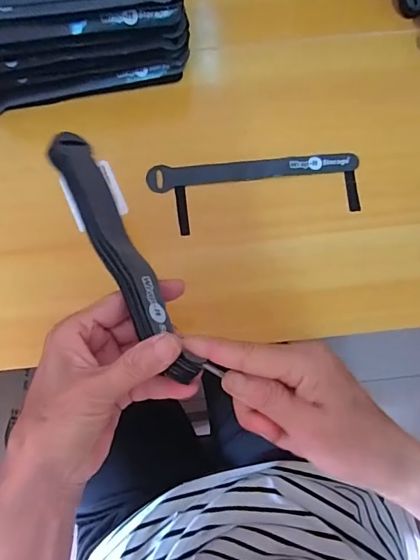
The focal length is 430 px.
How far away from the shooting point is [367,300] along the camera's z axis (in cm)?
40.2

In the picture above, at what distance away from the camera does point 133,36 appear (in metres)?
0.386

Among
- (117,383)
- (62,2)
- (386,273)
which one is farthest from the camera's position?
(386,273)

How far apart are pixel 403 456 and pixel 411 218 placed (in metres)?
0.253

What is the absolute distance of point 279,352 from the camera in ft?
0.787

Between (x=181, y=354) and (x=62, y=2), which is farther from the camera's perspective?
(x=62, y=2)

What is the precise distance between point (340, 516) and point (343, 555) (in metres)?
0.030

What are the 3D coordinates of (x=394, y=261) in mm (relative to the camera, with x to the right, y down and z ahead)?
(172, -17, 406)

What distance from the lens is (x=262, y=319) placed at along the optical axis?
1.253 ft

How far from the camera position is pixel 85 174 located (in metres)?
0.294

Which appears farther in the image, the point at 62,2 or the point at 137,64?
the point at 137,64

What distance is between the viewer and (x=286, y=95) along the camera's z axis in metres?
0.443

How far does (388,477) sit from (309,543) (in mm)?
186

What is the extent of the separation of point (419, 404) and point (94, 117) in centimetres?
89.9

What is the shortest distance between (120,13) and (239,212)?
0.196m

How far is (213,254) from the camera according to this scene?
394 millimetres

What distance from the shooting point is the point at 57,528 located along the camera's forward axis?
0.245 meters

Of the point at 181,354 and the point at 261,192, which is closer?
the point at 181,354

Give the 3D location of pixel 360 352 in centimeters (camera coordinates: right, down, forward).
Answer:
(33.4, 16.2, 96.5)

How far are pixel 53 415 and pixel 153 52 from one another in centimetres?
33.6

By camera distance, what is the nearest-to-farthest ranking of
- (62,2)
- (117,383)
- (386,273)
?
(117,383), (62,2), (386,273)

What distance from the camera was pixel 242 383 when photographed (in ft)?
0.812

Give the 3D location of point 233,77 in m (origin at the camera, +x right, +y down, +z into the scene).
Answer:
(0.024, -0.208, 0.446)
